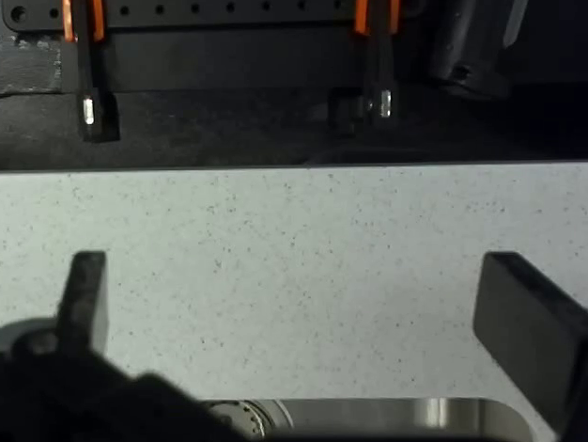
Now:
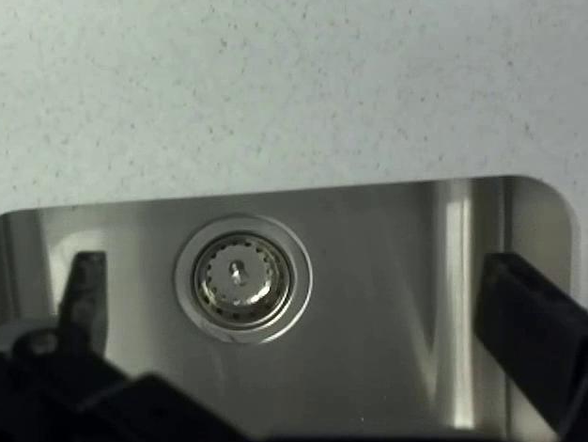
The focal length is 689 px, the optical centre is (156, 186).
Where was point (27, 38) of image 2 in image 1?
[40, 249]
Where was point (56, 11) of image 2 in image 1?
[68, 227]
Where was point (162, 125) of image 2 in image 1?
[159, 334]
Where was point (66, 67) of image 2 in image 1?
hidden
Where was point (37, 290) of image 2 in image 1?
out of view
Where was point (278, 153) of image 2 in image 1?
[264, 365]
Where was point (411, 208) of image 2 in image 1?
hidden
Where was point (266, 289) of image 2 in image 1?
out of view
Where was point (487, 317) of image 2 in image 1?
on the gripper
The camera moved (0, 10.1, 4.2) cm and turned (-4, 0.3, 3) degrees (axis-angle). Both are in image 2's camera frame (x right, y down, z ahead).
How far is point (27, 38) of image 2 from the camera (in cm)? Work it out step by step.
In image 1: (40, 249)
Lens distortion: small
Without the rotation = (40, 249) rotated by (4, -0.3, -3) degrees = (39, 207)
Disparity in y = 207 - 38 = 169 px
Pixels from centre = 207 - 186 = 21 px
Depth = (focal length · move down - pixels from centre · move ahead) / disparity = (689 · 10.1 - 21 · 4.2) / 169 = (6958.9 - 88.2) / 169 = 6870.7 / 169 = 40.7 cm
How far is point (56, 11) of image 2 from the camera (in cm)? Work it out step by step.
In image 1: (68, 227)
Lens distortion: small
Without the rotation = (68, 227) rotated by (4, -0.3, -3) degrees = (66, 184)
Disparity in y = 184 - 11 = 173 px
Pixels from centre = 184 - 186 = -2 px
Depth = (focal length · move down - pixels from centre · move ahead) / disparity = (689 · 10.1 - (-2) · 4.2) / 173 = (6958.9 - (-8.4)) / 173 = 6967.3 / 173 = 40.3 cm
